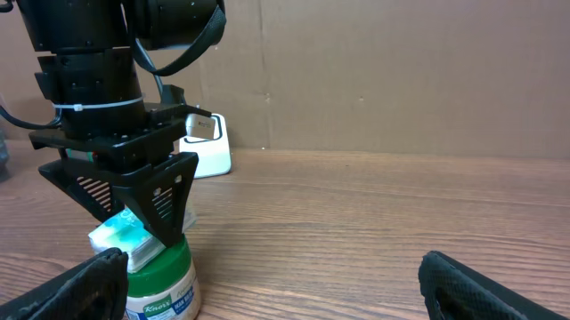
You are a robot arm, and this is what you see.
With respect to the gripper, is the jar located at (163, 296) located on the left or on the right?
For the jar located at (163, 296), it's left.
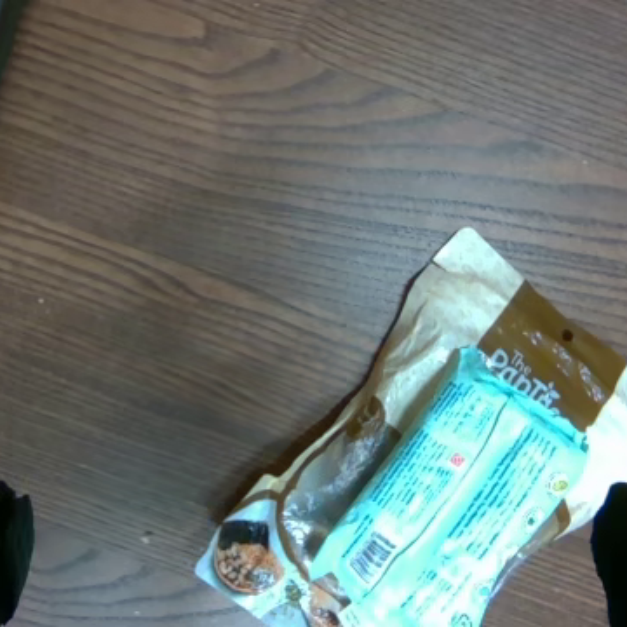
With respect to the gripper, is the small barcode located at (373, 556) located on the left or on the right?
For the small barcode located at (373, 556), it's right.
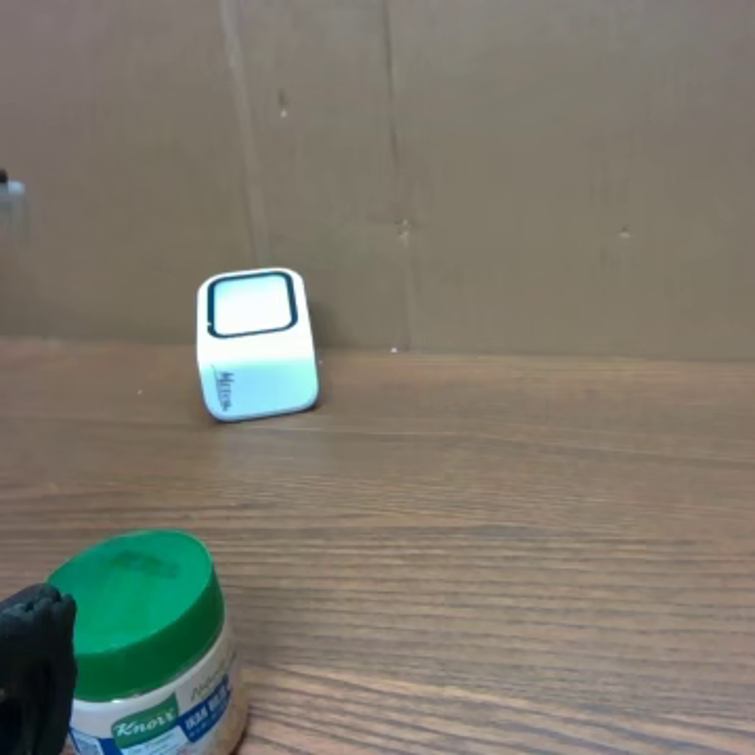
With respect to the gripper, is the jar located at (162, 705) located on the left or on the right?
For the jar located at (162, 705), it's left.
